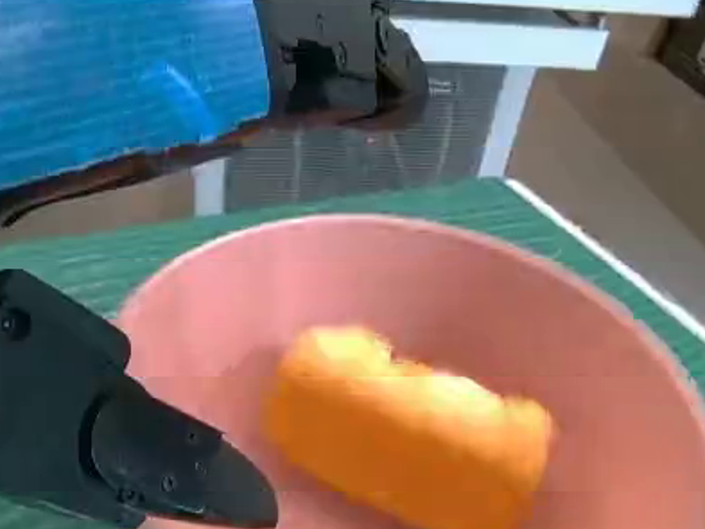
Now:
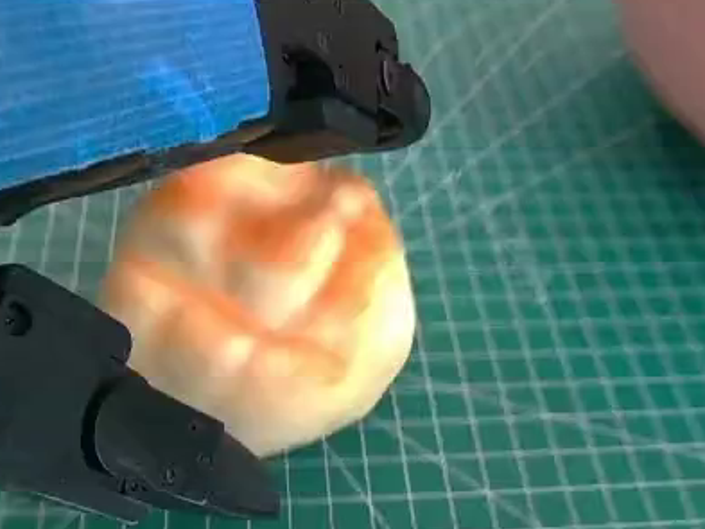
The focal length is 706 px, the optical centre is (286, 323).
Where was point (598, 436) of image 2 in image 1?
out of view
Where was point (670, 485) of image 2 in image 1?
out of view
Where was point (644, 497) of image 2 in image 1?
out of view
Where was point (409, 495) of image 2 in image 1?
out of view
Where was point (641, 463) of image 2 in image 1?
out of view
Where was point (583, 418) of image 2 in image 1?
out of view
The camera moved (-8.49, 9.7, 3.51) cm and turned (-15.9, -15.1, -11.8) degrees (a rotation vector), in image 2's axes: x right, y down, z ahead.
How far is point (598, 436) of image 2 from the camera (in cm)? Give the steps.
Match in image 1: out of view, so can't triangulate
Estimated depth ≈ 17.7 cm
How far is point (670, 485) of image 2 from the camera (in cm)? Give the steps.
Match in image 1: out of view, so can't triangulate
Estimated depth ≈ 17.0 cm
